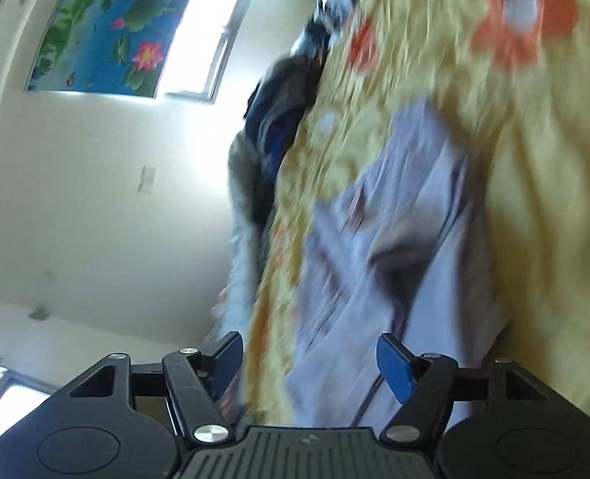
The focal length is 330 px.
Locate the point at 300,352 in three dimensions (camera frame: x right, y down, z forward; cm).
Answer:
(0.6, 13.7, 38.1)

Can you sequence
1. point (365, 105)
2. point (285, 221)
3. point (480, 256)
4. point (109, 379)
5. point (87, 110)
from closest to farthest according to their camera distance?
point (109, 379) → point (480, 256) → point (365, 105) → point (285, 221) → point (87, 110)

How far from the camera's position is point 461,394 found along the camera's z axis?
7.7 cm

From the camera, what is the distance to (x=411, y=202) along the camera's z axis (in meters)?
0.212

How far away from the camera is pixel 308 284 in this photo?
15.87 inches

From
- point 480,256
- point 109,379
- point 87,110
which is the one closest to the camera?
point 109,379

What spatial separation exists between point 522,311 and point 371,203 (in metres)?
0.183

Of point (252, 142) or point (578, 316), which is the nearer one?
point (578, 316)

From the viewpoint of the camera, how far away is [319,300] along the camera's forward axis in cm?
36.9

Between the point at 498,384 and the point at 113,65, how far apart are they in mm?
2462

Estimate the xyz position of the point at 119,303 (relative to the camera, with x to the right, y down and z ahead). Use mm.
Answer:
(-1323, 455, 2182)

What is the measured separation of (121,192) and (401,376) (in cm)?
229.0

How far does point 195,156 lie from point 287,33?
1.048m

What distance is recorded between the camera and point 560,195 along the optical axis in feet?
0.350

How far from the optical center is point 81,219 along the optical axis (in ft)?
6.482

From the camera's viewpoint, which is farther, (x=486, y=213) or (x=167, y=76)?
(x=167, y=76)

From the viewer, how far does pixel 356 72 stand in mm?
398

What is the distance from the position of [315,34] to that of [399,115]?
86.9 centimetres

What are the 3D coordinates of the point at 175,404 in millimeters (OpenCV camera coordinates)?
(-27, 36, 63)

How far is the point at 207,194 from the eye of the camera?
2109mm

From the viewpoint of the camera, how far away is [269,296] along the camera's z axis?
711mm

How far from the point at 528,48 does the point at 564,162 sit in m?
0.076

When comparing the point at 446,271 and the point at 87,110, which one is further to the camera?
the point at 87,110
